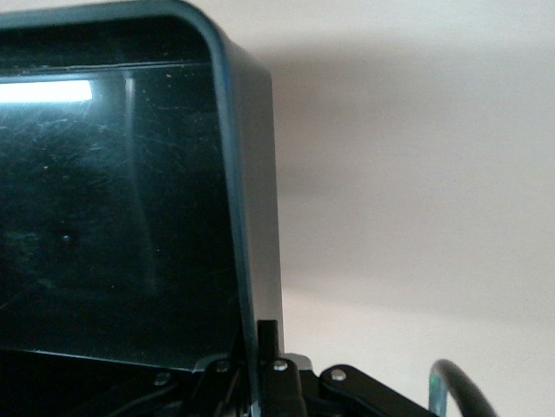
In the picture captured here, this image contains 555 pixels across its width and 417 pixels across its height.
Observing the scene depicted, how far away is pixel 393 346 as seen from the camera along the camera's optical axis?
39.0 cm

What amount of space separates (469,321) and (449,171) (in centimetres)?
16.6

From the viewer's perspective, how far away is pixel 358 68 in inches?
11.82

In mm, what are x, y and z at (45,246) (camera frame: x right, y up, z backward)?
(-173, -28, -257)

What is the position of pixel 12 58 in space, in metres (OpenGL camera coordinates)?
(-0.140, 0.079, -0.183)

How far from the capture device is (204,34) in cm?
9.5

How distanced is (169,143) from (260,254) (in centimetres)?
11.3

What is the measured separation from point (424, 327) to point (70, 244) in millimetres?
350

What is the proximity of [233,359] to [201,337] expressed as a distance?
0.141m

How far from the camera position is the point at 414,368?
0.391 metres

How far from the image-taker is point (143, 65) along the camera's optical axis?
194 millimetres

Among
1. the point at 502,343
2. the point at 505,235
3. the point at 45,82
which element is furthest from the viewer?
the point at 502,343

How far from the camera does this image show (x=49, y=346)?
281 mm

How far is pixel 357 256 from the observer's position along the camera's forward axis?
1.190 ft

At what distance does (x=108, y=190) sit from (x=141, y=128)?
0.053 m

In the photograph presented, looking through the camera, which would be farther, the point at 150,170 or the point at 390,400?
the point at 150,170

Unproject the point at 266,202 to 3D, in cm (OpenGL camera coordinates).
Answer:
(-0.5, 0.3, -14.8)

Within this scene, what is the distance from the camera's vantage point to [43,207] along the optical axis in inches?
9.68

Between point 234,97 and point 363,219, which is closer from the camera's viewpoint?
point 234,97

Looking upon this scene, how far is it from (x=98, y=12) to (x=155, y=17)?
16 millimetres

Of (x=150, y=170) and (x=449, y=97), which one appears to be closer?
(x=150, y=170)

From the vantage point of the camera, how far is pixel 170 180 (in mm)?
223

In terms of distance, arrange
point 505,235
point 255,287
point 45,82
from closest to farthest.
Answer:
point 255,287 < point 45,82 < point 505,235
